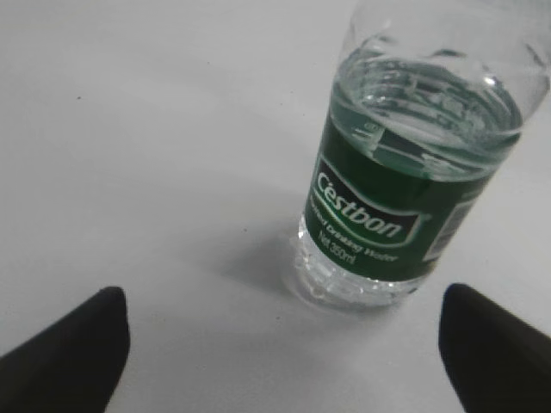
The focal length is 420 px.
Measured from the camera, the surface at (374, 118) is 123 millimeters away.
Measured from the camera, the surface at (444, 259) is 206 millimeters away.
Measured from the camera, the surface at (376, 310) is 181 millimeters away.
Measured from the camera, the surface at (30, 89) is 258 millimeters away.
